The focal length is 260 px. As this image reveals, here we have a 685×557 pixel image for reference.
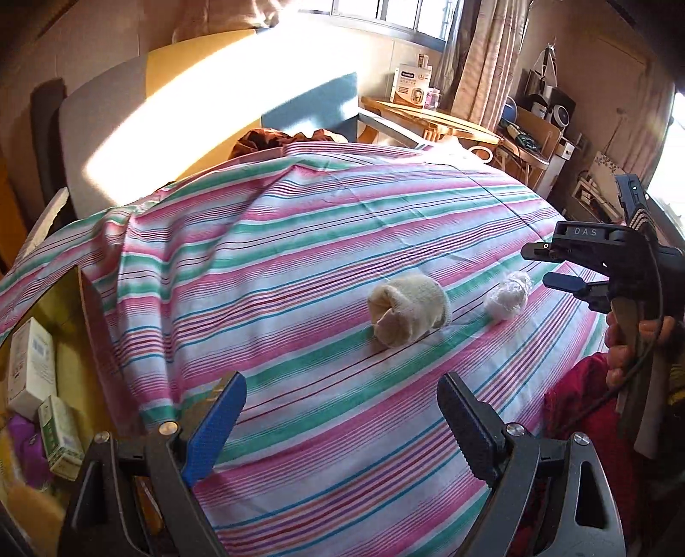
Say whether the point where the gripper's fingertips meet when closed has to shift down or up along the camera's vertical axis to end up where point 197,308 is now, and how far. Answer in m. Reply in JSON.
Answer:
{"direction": "up", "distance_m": 0.027}

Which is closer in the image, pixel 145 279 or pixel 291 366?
pixel 291 366

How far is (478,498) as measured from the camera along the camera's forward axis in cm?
13.9

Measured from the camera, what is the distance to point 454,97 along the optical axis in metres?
1.106

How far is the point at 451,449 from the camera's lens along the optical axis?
0.548 feet

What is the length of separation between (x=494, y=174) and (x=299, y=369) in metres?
0.709

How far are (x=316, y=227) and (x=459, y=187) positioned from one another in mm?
337

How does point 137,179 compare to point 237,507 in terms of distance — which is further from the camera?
point 137,179

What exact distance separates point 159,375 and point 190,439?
0.156 metres

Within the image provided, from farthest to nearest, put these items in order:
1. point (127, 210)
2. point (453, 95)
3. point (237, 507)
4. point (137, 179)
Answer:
1. point (453, 95)
2. point (137, 179)
3. point (127, 210)
4. point (237, 507)

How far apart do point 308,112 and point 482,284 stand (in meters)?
0.837

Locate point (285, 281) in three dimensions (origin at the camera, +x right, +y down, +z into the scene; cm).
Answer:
(-5.5, -1.9, 25.8)

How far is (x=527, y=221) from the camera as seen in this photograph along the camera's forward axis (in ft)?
1.407

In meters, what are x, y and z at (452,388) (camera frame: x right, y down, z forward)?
(0.044, 0.035, 0.094)

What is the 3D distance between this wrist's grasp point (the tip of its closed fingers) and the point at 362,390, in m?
0.076

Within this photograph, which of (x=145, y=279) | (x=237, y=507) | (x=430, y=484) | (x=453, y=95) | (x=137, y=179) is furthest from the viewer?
(x=453, y=95)

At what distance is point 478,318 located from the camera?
256mm

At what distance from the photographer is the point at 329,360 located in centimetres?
21.0

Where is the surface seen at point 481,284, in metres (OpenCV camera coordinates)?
(0.173, -0.019, 0.291)

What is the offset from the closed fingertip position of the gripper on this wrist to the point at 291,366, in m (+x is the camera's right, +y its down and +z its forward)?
(-0.039, 0.017, 0.071)

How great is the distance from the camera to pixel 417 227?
0.346m

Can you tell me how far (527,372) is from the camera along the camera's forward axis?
0.215m

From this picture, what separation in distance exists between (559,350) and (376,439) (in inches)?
9.95

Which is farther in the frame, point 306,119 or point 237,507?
point 306,119

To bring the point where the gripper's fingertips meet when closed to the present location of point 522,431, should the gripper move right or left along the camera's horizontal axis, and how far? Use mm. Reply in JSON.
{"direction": "right", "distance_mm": 60}

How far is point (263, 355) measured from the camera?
0.204 metres

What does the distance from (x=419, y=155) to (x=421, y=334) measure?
55.5 cm
